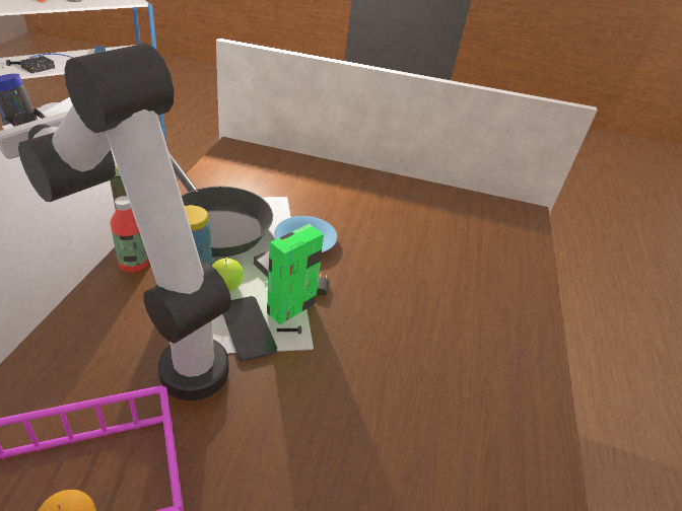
camera depth of the pan seen at (228, 214): 122.4 centimeters
lens-to-phone seen at (249, 330) distance: 94.7 centimeters
the spot at pixel (286, 283) camera distance: 91.8 centimeters
point-to-point distance the pan seen at (228, 214)–the phone seen at (249, 330): 37.8 centimeters
Euclidean distance the spot at pixel (8, 214) to the bottle seen at (127, 237): 35.7 centimeters
distance from camera to the bottle seen at (127, 237): 98.7 centimeters
